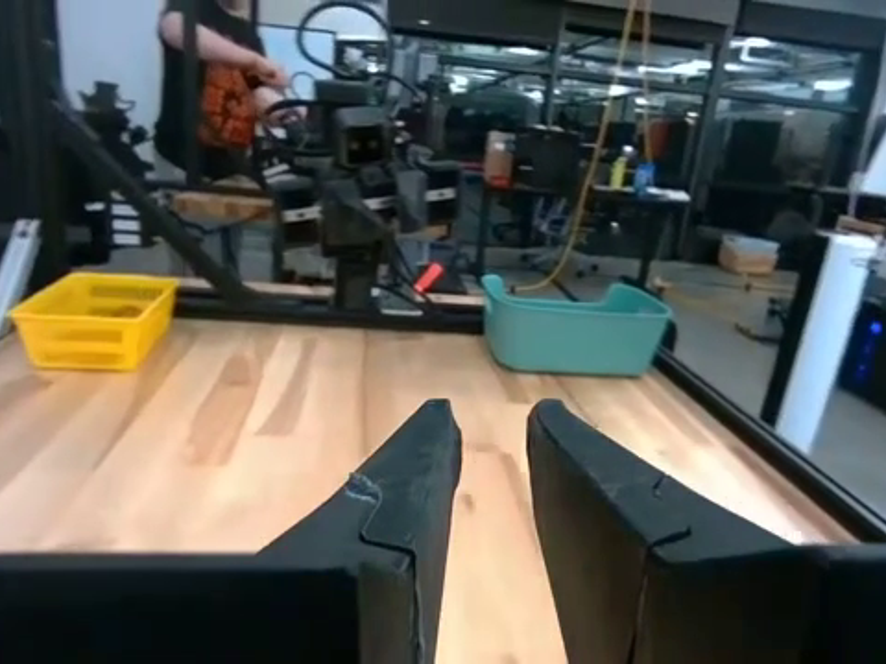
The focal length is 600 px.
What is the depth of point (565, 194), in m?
3.498
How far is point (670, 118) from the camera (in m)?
4.496
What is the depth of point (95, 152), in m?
0.665
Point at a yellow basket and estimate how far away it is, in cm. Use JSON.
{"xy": [91, 323], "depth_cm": 53.8}
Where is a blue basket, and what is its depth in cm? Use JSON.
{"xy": [550, 334], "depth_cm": 64.6}
